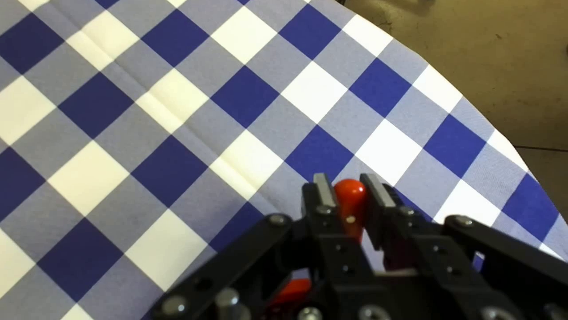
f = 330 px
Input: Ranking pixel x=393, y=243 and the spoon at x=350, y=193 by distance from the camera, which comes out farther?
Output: Probably the spoon at x=350, y=193.
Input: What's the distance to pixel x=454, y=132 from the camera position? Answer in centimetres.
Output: Somewhere near 29.0cm.
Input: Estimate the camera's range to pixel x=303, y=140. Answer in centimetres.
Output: Depth: 27.7cm.
